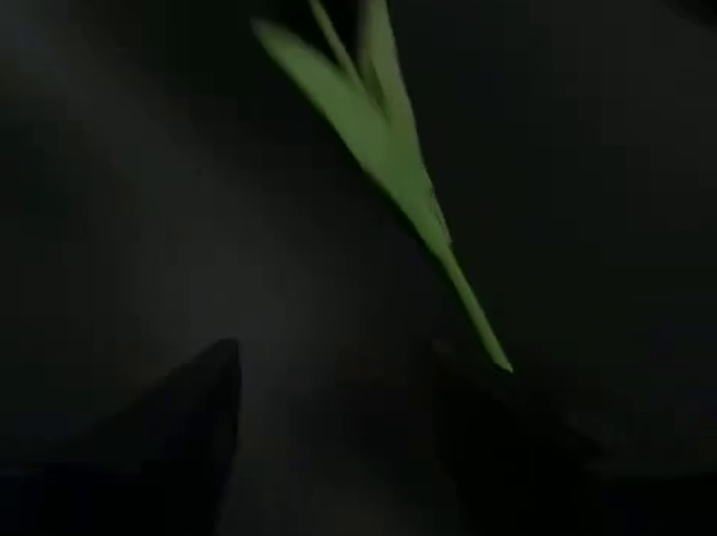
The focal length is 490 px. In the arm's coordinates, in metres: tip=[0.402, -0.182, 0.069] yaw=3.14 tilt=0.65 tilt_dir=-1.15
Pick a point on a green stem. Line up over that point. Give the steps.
Green stem: at (470, 302)
Where the gripper would land: (380, 369)
Error right in the picture: about 0.032 m
Error up in the picture: about 0.022 m
Picture right, in the arm's axes = (cos(yaw), sin(yaw)) = (cos(3.14), sin(3.14)) = (-1.000, 0.002)
Picture up, in the arm's axes = (-sin(yaw), cos(yaw)) = (-0.002, -1.000)
Move = error right * picture right + error up * picture up = 0.032 * (-1.000, 0.002) + 0.022 * (-0.002, -1.000) = (-0.032, -0.022) m
New position = tip + move = (0.402, -0.182) + (-0.032, -0.022) = (0.370, -0.204) m
Distance to move = sqrt((-0.032)^2 + (-0.022)^2) = 0.039 m
Lined up before the move (within 0.02 m)? 0.039 >= 0.02, so no
